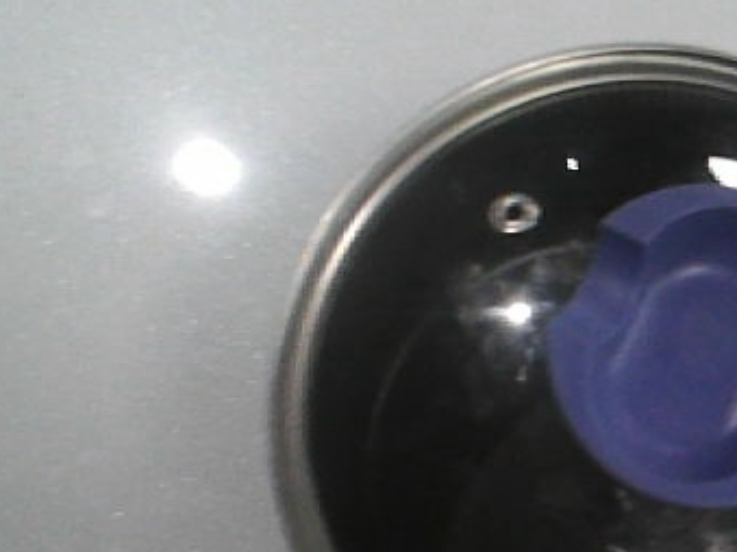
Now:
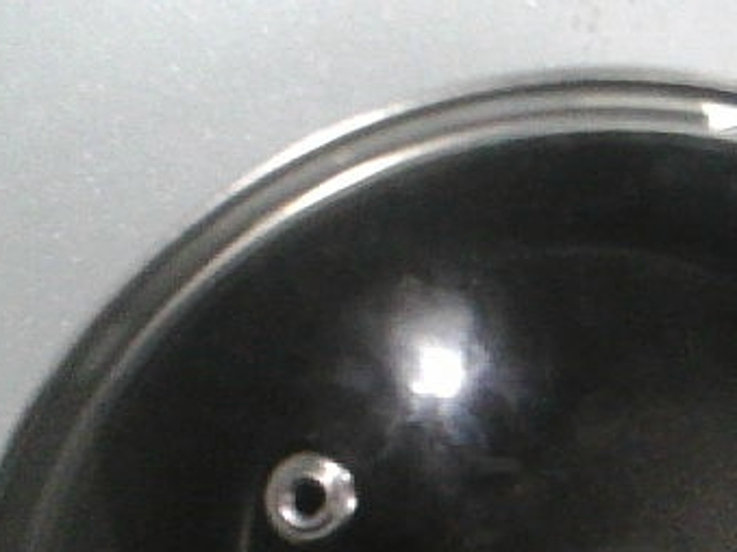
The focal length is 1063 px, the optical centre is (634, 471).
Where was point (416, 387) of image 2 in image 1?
[509, 315]
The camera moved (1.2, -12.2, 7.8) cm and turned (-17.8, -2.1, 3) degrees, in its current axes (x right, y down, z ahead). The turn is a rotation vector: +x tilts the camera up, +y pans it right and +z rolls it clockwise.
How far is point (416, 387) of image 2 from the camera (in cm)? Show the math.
In image 1: (509, 315)
Lens distortion: small
With the camera's turn undone = (509, 315) rotated by (17.8, 2.1, -3) degrees = (520, -43)
Disparity in y = -43 - 387 = -430 px
Pixels from centre = -43 - 471 = -514 px
Depth = (focal length · move down - pixels from centre · move ahead) / disparity = (1063 · (-12.2) - (-514) · 7.8) / (-430) = (-12968.6 - (-4009.2)) / (-430) = -8959.4 / (-430) = 20.8 cm
